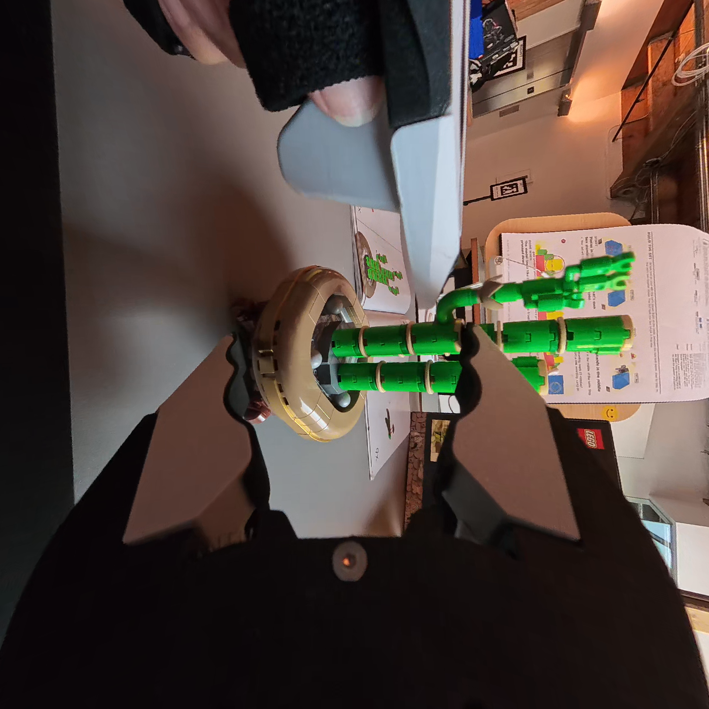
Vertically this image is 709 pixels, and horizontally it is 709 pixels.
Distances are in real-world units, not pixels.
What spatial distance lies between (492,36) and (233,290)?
2553mm

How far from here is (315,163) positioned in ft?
0.322

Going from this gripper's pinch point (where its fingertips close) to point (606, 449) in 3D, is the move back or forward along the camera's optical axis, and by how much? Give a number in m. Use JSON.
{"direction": "forward", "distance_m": 0.223}

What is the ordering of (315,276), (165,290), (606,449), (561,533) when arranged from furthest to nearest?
(606,449), (315,276), (165,290), (561,533)

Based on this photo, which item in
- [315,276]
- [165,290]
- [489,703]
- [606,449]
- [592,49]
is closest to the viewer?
[489,703]

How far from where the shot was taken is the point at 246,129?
7.31 inches

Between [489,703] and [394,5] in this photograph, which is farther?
[394,5]

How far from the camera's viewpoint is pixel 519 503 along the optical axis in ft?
0.206

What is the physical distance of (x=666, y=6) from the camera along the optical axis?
13.933 ft

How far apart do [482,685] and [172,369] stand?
0.147 metres

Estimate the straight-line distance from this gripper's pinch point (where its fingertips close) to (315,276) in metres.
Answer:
0.035

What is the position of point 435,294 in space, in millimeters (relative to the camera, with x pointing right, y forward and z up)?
(32, 115, 23)

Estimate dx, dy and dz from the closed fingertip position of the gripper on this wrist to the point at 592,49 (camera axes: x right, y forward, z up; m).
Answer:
(3.838, 4.641, 4.900)

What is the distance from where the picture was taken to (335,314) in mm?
176

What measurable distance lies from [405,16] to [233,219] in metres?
0.139

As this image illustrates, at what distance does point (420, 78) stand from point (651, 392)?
2.024ft

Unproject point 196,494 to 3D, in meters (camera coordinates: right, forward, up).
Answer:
(-0.034, 0.065, -0.030)

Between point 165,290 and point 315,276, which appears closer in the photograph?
point 165,290

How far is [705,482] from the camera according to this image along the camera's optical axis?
3.400 meters

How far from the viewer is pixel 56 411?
91 millimetres

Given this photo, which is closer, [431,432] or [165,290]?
[165,290]

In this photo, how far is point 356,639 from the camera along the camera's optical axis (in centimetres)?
4.2

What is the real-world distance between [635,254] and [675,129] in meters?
5.875

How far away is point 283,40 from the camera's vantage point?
0.070 meters

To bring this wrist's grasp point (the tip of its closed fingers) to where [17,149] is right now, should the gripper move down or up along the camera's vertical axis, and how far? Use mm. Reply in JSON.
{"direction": "up", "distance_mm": 45}

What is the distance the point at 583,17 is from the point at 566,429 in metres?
7.104

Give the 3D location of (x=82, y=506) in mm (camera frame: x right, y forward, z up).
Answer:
(-57, 62, -32)
